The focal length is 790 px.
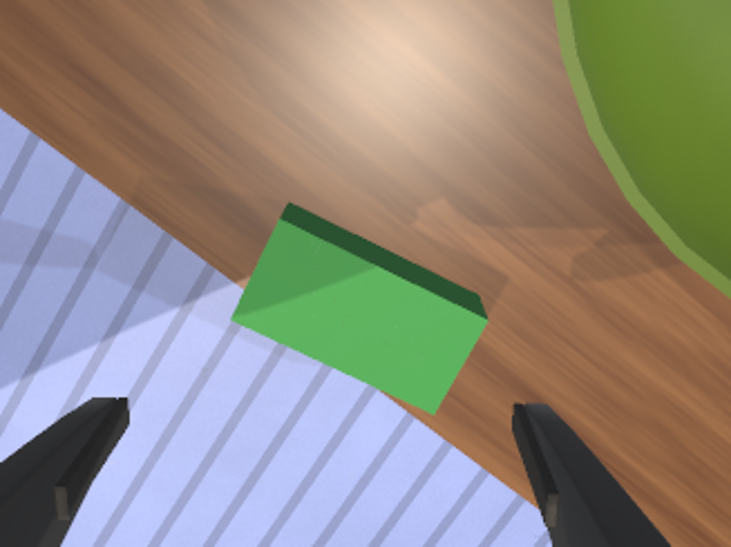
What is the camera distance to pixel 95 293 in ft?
0.71

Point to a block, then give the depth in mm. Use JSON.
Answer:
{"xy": [361, 309], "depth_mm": 195}

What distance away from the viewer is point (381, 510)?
0.23 metres

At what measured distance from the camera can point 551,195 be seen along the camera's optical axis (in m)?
0.21

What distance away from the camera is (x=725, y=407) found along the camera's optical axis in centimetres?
22.2

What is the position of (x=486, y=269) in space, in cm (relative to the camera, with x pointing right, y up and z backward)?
(3.3, 0.1, -21.2)

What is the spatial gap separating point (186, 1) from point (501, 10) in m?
0.08

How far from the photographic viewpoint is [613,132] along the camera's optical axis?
165 mm

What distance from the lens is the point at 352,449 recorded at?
229mm

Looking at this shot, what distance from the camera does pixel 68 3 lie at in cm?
19.4

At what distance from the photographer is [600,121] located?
0.16 metres

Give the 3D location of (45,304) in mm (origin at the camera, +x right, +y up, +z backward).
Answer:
(-88, -8, -218)
